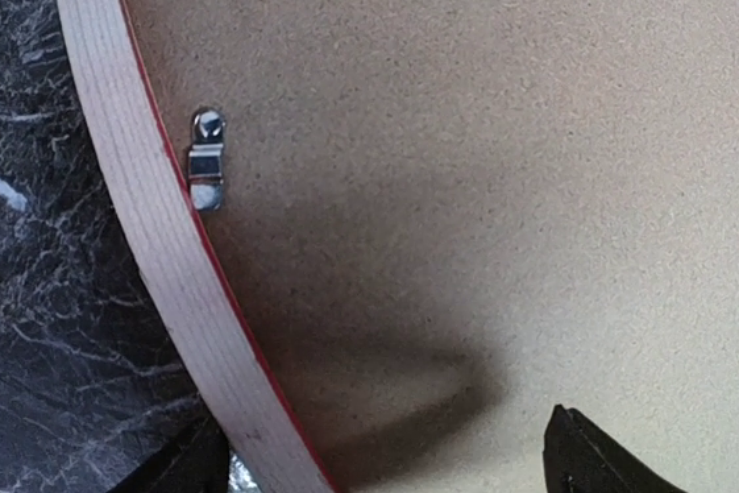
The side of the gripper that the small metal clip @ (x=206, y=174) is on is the left.
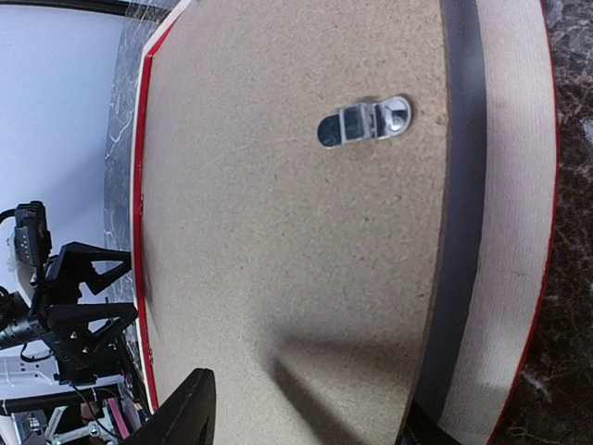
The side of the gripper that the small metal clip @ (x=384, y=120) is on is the right.
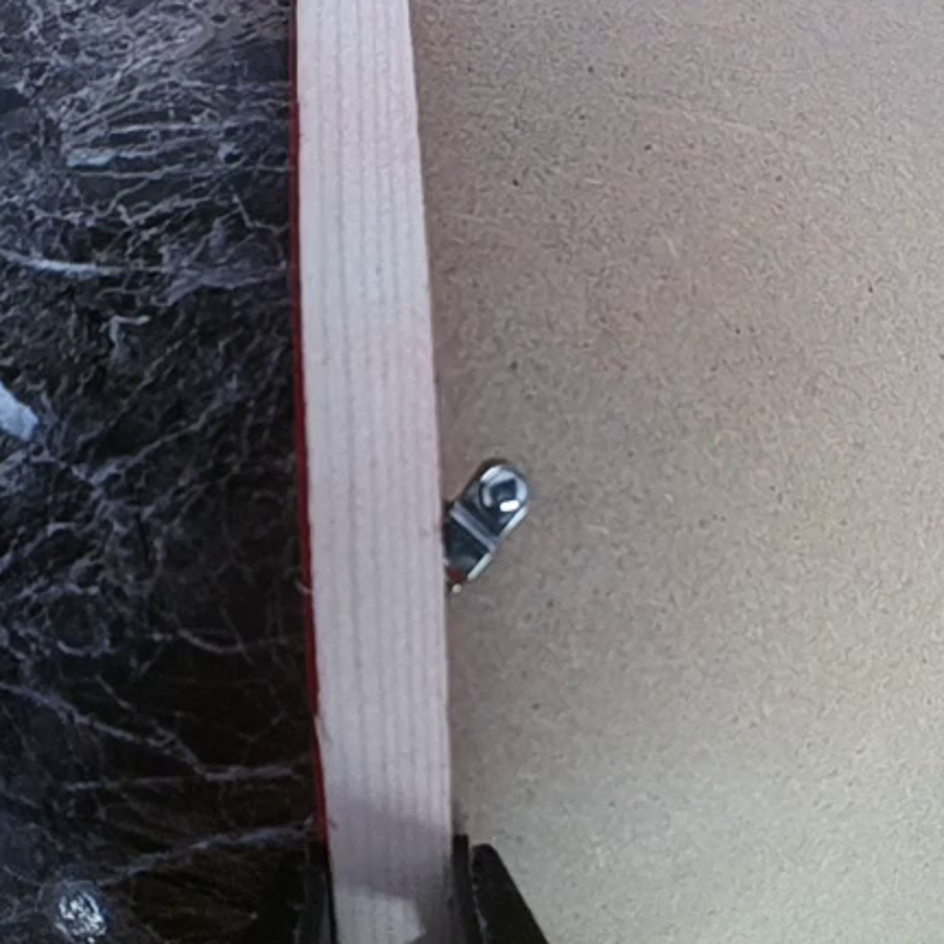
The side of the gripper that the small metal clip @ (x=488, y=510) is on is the right.
